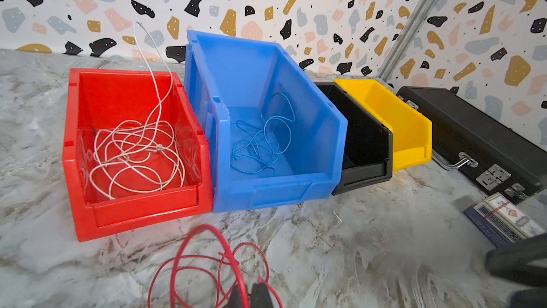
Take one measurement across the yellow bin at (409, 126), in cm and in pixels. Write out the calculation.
Actual size: about 18.1 cm
Edges: (368, 79), (423, 163)
Size in pixels = sqrt((423 - 368)^2 + (163 - 79)^2) = 100 px
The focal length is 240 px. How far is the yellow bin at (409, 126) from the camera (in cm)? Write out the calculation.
Distance from the camera = focal length * actual size / size in pixels = 240 * 18.1 / 100 = 43.4 cm
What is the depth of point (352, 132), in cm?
40.1
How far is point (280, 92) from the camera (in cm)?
38.4
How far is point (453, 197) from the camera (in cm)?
42.2
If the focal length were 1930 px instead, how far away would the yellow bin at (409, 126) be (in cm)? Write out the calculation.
Distance from the camera = focal length * actual size / size in pixels = 1930 * 18.1 / 100 = 349.3 cm
